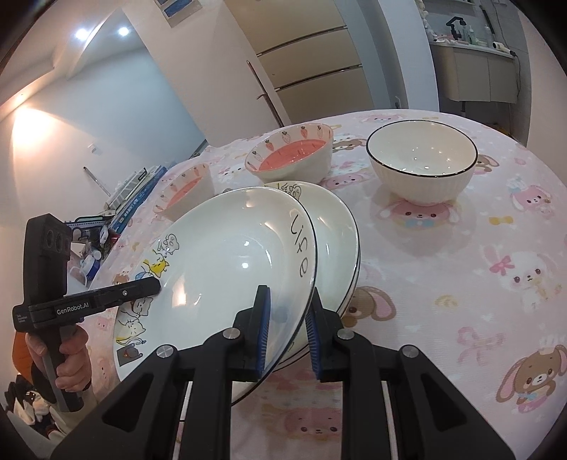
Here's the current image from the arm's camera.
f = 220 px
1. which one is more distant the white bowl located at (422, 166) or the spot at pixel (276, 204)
It's the white bowl located at (422, 166).
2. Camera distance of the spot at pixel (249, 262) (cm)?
That's 16.5 cm.
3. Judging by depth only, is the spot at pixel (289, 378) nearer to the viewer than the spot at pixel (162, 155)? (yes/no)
yes
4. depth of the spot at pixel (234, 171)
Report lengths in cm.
Somewhere near 42.6 cm.
